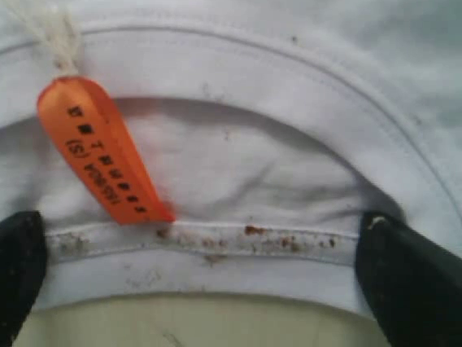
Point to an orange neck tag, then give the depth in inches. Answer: (x=100, y=152), 3.9 inches
